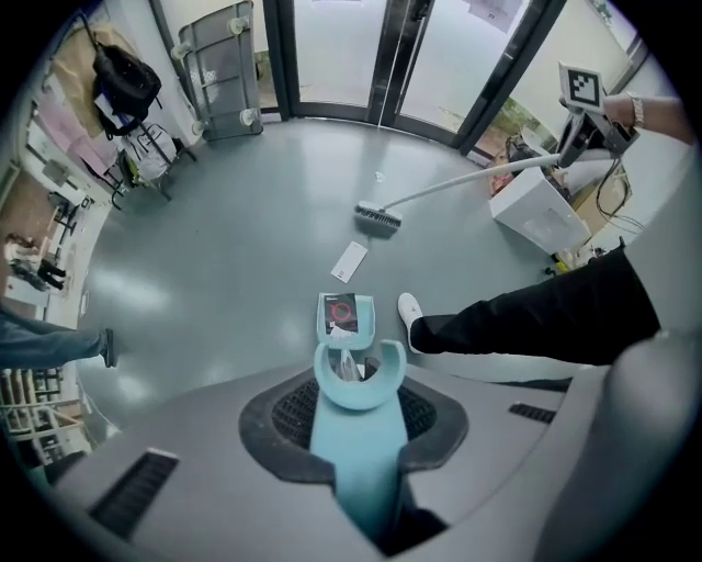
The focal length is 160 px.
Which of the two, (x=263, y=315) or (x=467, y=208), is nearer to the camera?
(x=263, y=315)

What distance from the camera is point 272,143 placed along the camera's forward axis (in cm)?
98.4

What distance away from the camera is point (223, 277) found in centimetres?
72.3

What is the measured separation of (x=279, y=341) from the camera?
69.0 cm

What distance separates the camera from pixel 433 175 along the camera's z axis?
3.541 feet

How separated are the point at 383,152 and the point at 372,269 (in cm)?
97.3

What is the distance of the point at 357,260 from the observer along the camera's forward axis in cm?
82.8

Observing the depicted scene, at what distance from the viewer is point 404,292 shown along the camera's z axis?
81.8 centimetres

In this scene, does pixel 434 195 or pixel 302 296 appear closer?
pixel 302 296

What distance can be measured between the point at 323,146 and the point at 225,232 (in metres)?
0.90

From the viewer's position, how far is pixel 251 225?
0.81 metres

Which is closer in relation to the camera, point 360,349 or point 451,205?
point 360,349

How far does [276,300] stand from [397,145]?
4.815 feet

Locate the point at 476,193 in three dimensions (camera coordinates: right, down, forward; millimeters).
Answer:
(1064, -730, 1107)

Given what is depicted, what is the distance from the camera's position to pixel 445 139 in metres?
1.18

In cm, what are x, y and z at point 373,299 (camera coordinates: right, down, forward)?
(11.0, 9.3, 78.9)

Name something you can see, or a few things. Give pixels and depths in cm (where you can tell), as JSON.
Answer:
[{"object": "dustpan", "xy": [346, 316]}, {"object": "card", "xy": [351, 262], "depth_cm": 82.2}]

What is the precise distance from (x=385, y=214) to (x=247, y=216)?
0.77 meters
